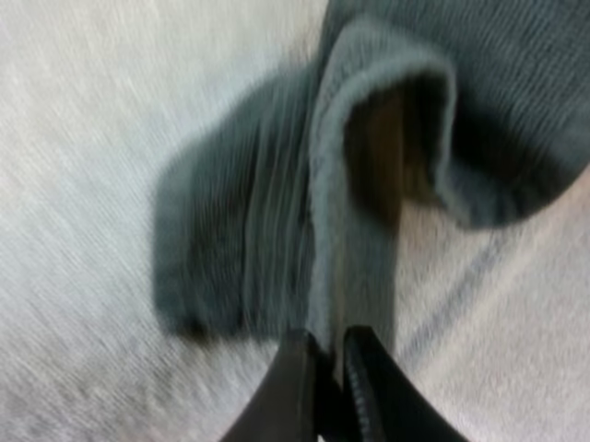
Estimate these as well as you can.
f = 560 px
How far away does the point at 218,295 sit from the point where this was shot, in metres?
Roughly 0.208 m.
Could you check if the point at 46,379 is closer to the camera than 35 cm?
Yes
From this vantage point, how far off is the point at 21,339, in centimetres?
I'd say 27.0 cm.
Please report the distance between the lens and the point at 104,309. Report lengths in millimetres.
The point at 104,309 sits about 279 mm away.
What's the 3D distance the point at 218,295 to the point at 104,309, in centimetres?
9.8 cm
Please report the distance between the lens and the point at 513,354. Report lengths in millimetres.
Approximately 307 mm.
